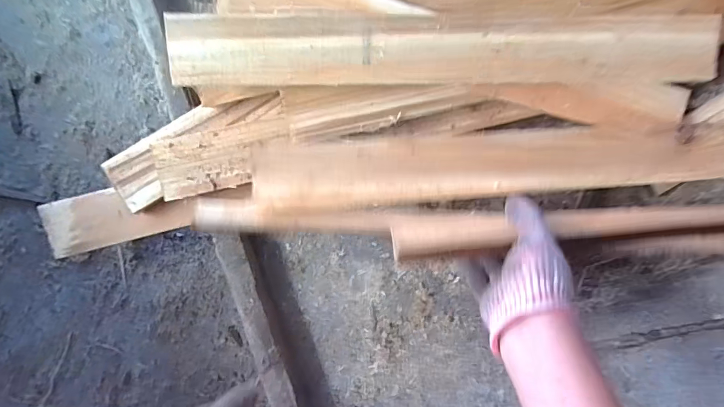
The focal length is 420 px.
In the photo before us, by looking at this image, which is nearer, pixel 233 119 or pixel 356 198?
pixel 356 198

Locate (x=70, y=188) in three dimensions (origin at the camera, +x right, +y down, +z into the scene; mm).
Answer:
(-367, -19, 553)

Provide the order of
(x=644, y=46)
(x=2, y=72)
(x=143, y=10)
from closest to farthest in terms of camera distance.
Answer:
(x=644, y=46)
(x=143, y=10)
(x=2, y=72)

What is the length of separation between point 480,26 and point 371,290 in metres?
0.324

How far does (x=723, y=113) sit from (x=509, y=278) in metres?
0.328

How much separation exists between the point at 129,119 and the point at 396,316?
414 millimetres

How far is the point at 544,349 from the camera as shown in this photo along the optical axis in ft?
0.960

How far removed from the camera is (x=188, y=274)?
55.0 centimetres

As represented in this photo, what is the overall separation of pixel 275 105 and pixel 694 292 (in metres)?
0.539

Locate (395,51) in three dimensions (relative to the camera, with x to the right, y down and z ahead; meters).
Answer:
(0.033, -0.145, 0.398)

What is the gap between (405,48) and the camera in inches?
15.65

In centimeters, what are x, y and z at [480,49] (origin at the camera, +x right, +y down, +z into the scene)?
(11.5, -14.9, 39.8)

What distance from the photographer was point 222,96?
44.9cm

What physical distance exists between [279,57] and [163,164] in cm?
17.4

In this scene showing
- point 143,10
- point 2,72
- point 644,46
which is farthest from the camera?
point 2,72

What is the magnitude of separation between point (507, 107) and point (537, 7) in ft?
0.337

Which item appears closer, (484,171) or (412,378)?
(484,171)

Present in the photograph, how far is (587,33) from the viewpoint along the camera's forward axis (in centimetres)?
40.3

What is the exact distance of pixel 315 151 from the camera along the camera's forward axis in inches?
15.77

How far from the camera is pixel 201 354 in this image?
0.560m

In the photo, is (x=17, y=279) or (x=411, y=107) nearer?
(x=411, y=107)

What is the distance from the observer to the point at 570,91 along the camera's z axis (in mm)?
418

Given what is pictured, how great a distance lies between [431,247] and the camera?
1.279ft
